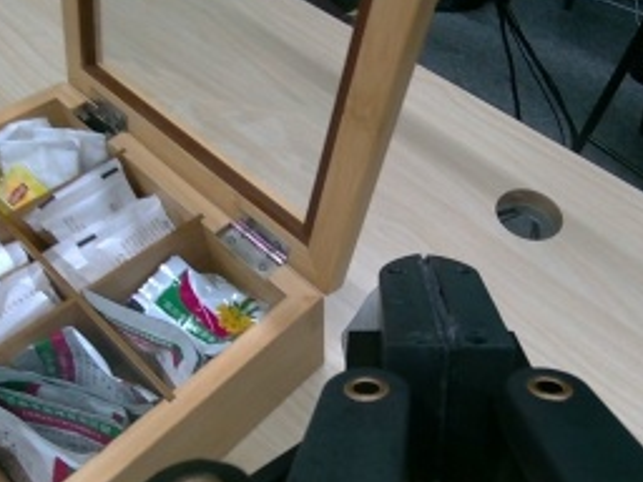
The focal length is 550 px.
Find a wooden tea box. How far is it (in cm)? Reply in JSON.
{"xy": [194, 94], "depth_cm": 28.7}
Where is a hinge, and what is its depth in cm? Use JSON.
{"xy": [244, 237], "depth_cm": 27.9}
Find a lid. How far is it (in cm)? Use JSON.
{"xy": [252, 89], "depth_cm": 27.2}
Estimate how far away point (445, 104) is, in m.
0.47
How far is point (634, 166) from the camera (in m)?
1.36
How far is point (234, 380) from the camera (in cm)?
24.0
